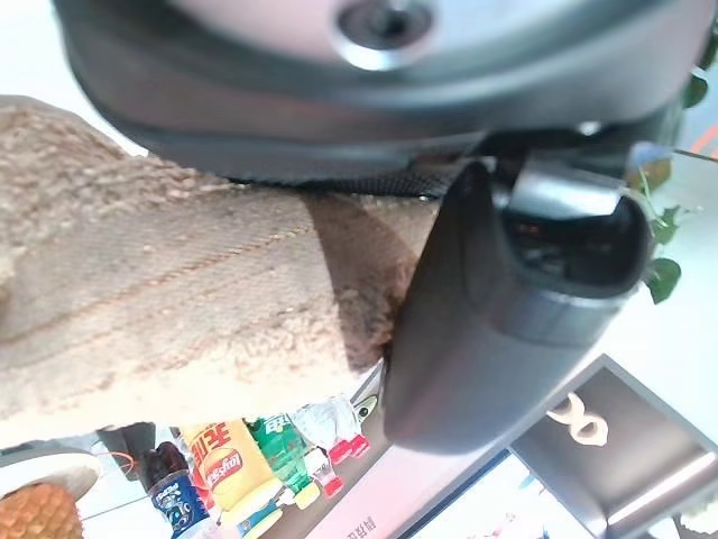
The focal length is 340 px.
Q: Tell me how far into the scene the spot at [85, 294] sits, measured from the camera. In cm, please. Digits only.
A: 9.1
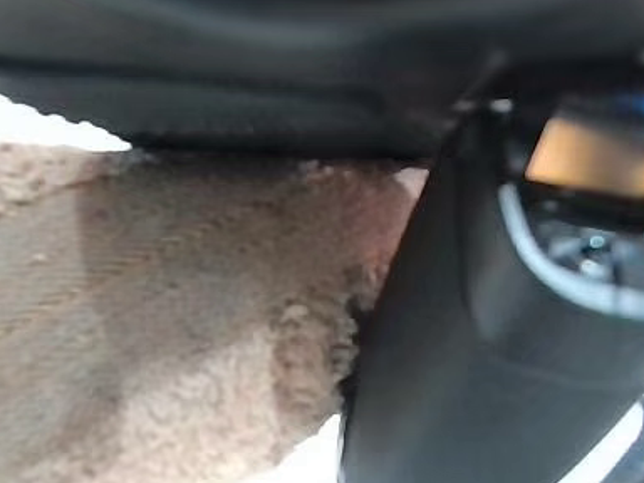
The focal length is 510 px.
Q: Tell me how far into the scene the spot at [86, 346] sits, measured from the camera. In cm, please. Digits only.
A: 8.8
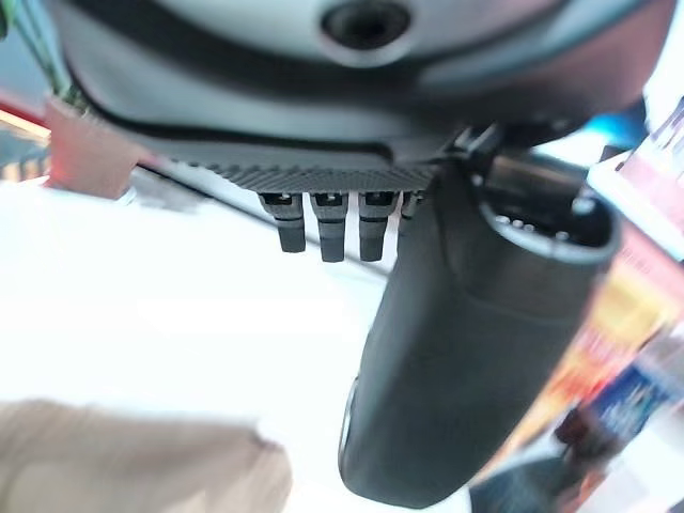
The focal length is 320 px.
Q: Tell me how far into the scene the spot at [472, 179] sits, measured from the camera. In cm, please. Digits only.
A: 6.0
